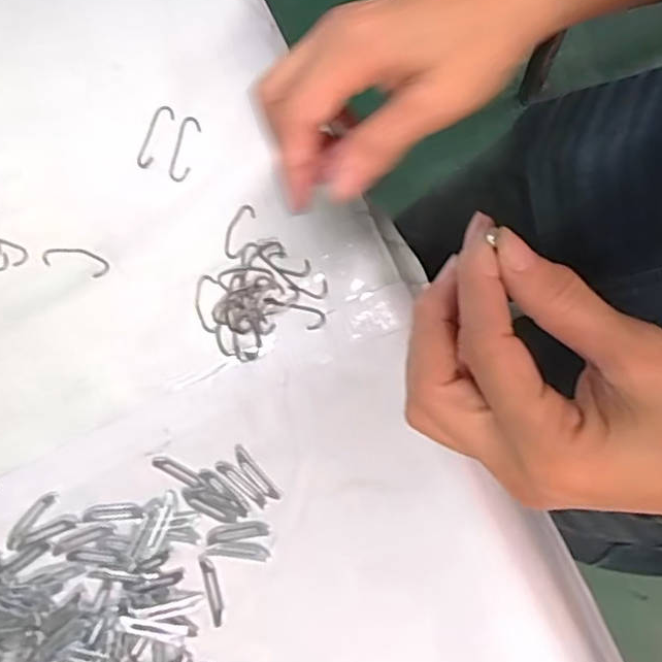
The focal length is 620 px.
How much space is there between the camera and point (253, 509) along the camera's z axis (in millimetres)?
355

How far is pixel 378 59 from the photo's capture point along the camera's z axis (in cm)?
22.5

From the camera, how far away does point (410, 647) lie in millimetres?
342

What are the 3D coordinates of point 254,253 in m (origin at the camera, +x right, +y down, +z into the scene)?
(-0.043, -0.048, 0.366)

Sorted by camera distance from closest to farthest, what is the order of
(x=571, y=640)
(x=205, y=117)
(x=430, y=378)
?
1. (x=430, y=378)
2. (x=571, y=640)
3. (x=205, y=117)

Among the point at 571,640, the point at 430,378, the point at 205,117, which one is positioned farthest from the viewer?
the point at 205,117

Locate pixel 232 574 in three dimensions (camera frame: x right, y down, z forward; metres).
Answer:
(-0.049, 0.124, 0.353)

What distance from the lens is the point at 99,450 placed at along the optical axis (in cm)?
36.7

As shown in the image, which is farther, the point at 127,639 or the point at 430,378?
the point at 127,639

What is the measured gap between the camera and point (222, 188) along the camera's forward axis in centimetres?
37.0

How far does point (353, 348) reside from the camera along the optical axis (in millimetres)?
355

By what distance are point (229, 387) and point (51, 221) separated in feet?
0.487

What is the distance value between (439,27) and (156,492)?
27.8 cm

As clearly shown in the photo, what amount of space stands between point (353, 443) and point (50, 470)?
6.52 inches

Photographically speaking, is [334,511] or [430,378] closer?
[430,378]

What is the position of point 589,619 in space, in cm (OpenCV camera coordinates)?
(14.0, 15.1, 34.2)

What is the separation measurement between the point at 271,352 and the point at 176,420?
63 mm

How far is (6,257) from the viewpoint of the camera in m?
0.382

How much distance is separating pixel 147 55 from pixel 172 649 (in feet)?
1.113

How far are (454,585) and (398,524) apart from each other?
0.042 metres

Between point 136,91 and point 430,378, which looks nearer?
point 430,378

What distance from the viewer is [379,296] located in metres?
0.358

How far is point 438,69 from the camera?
8.85 inches
